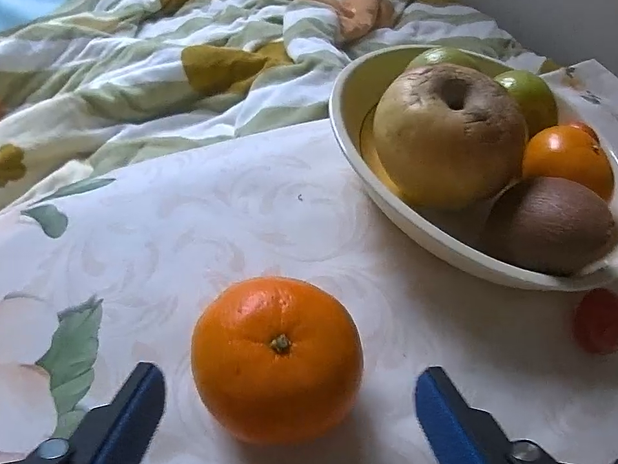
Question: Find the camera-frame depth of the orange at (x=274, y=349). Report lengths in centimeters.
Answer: approximately 11.3 cm

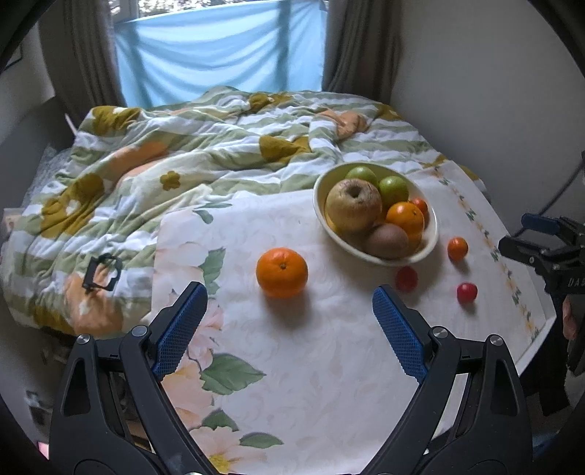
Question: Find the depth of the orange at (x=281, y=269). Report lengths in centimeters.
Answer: approximately 23.0 cm

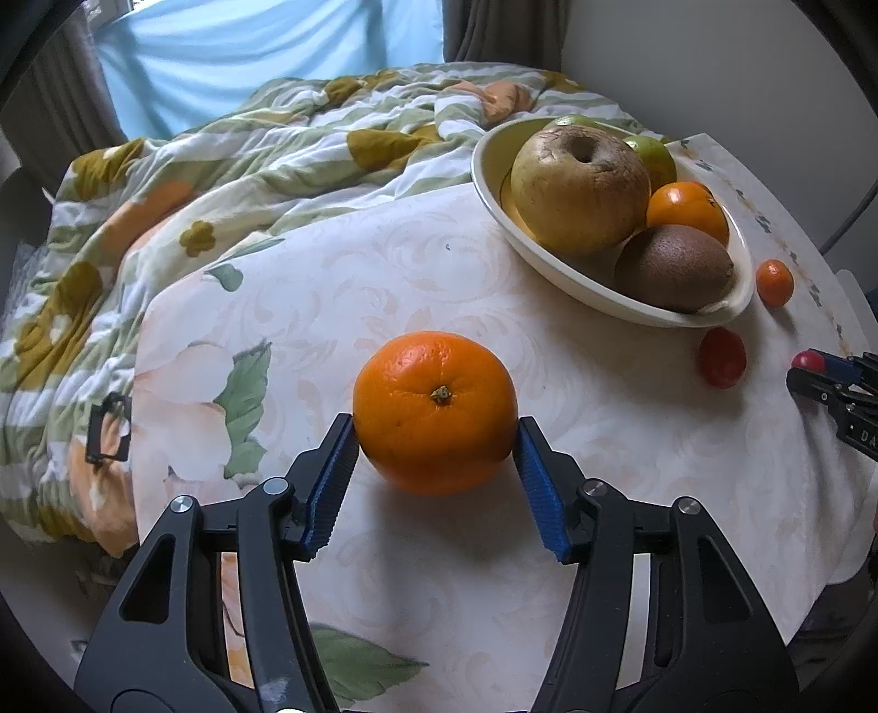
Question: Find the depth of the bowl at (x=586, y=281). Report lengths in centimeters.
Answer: approximately 13.1 cm

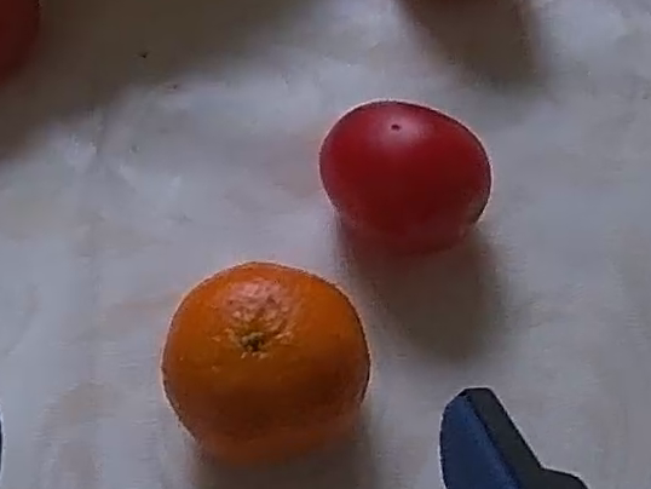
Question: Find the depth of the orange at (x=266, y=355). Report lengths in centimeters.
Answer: approximately 11.6 cm

